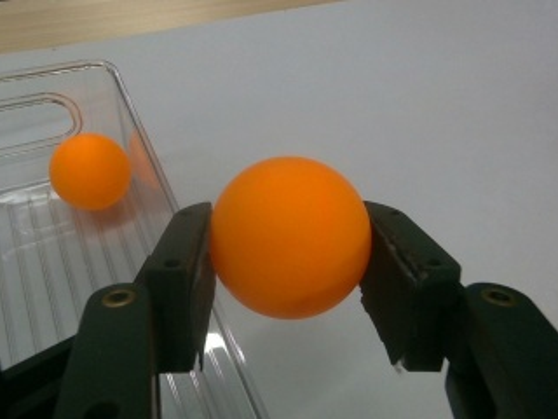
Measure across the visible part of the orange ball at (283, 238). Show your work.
True size ≈ 3.4 cm
Edge pixels: (211, 238), (370, 238)
Size in pixels = 370 − 211 = 159 px
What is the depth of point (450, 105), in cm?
31.3
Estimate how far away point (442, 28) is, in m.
0.37
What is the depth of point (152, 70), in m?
0.28
